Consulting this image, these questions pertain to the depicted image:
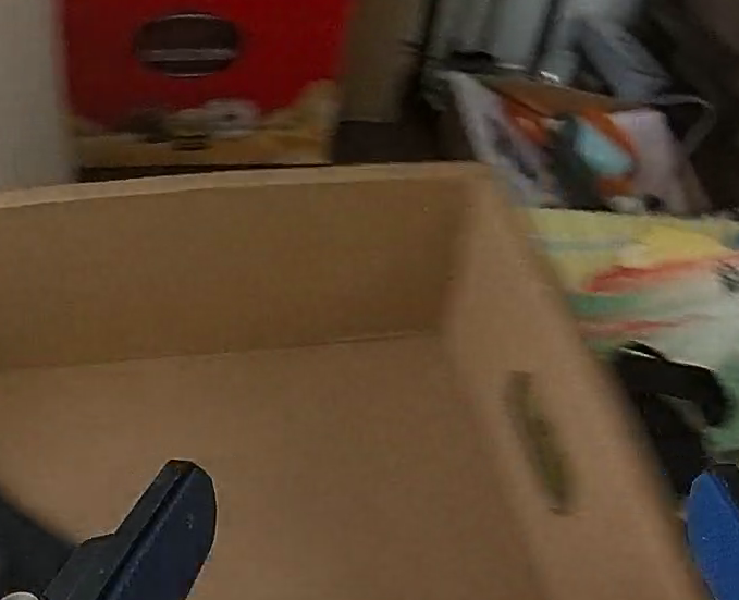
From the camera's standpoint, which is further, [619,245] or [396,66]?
[396,66]

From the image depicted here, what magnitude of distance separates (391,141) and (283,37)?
237 mm

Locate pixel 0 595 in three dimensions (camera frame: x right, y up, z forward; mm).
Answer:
(-164, -126, 240)

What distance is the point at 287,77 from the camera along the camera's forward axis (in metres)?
0.683

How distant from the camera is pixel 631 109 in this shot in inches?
36.44

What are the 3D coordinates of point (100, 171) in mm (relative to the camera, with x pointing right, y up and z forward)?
(-309, 143, 714)

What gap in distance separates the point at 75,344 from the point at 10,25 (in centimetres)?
25.6

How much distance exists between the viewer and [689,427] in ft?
1.092

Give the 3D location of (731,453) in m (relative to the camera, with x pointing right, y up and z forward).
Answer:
(0.212, -0.093, 0.349)

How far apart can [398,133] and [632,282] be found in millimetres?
491

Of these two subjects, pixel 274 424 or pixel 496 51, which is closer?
pixel 274 424

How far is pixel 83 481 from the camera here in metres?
0.293

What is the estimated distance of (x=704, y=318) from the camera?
403mm

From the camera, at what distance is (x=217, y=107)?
2.268 ft

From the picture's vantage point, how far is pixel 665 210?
864 mm

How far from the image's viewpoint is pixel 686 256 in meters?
0.450

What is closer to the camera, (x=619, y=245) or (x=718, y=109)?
(x=619, y=245)

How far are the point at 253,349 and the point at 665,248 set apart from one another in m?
0.305

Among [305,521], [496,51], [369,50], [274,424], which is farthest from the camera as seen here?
[496,51]

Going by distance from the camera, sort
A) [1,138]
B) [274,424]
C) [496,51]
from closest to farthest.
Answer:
[274,424] → [1,138] → [496,51]

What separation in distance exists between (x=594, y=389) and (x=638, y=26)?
108.7cm

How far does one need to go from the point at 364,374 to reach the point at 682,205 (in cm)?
70.4

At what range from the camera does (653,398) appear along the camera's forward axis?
334 millimetres
